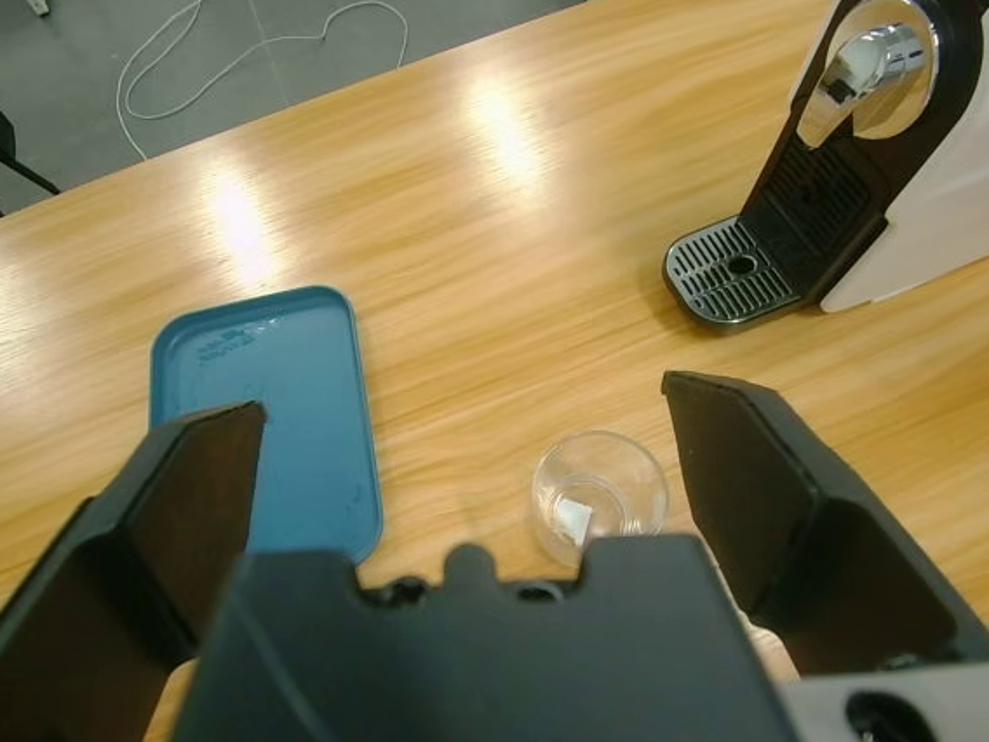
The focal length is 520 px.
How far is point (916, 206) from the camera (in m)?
0.276
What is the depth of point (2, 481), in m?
0.410
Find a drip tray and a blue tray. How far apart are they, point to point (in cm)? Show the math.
Drip tray: at (721, 274), depth ≈ 38.1 cm
Blue tray: at (284, 352), depth ≈ 42.2 cm
Offset across the image ≈ 34.1 cm
Depth offset = 42.2 - 38.1 = 4.1 cm
Total distance = sqrt(offset across the image^2 + depth offset^2) = sqrt(34.1^2 + 4.1^2) = 34.3 cm
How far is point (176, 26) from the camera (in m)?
1.795
